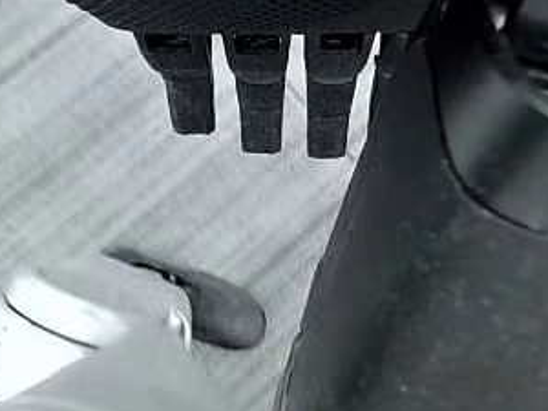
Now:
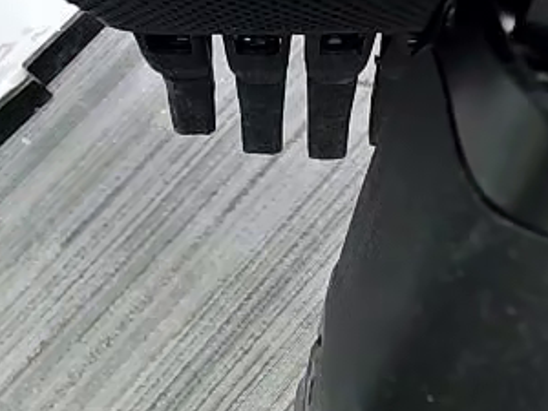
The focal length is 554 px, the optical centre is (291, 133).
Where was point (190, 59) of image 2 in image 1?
on the gripper
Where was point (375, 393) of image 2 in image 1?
on the gripper
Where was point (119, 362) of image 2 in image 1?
out of view
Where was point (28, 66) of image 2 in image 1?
out of view
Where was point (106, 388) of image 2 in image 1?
out of view
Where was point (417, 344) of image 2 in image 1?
on the gripper
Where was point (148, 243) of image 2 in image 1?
out of view
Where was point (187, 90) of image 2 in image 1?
on the gripper
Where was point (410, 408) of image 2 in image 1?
on the gripper
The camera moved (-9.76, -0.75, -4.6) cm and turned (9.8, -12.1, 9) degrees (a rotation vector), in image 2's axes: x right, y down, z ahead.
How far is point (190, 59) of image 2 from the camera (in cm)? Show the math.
In image 1: it moves with the camera, so can't triangulate
Depth ≈ 13.4 cm
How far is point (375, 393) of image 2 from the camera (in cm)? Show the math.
In image 1: it moves with the camera, so can't triangulate
Depth ≈ 7.7 cm
